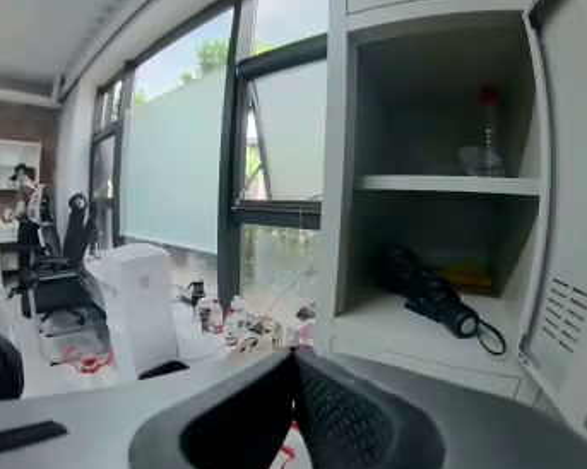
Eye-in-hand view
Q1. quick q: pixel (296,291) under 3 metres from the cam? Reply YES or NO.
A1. YES

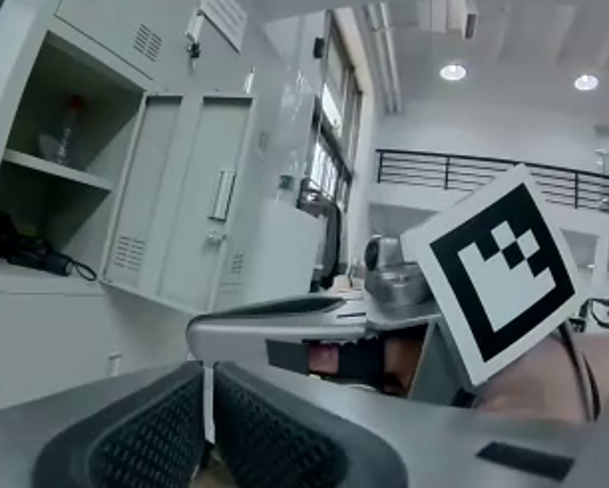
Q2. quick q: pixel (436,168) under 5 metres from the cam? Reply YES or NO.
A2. NO

